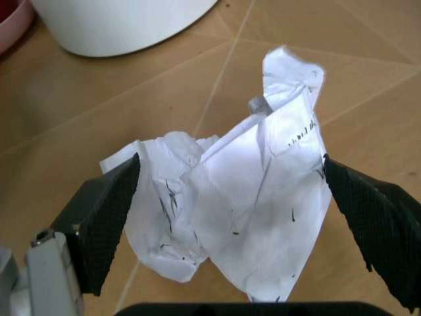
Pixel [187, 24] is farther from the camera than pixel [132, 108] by 5.0 centimeters.
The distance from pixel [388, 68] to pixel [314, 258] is 17.5 centimeters.
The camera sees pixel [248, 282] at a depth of 11.8 centimeters.
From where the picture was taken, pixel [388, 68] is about 21.2 centimeters away.
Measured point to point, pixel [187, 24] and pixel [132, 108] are 12.8 centimeters apart.
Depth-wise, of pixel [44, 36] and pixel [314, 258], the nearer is pixel [314, 258].
